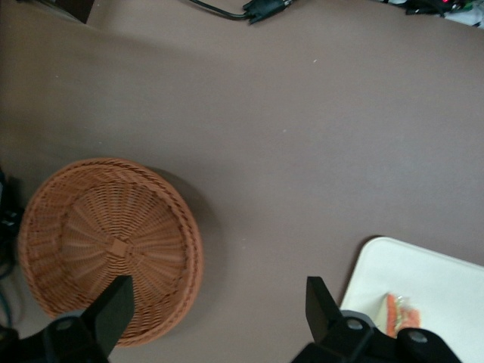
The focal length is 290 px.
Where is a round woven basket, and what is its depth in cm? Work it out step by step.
Location: (110, 245)
Edge pixels: (26, 210), (199, 287)
Span in the image = sqrt((199 - 26)^2 + (287 - 210)^2) = 189 px
Physical span ≈ 28.7 cm
Depth = focal length * physical span / span in the image = 290 * 28.7 / 189 = 44.0 cm
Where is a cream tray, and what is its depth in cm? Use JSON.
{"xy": [423, 283], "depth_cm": 45.1}
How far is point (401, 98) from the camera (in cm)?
43.1
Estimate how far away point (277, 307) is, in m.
0.478
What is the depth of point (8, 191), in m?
0.498
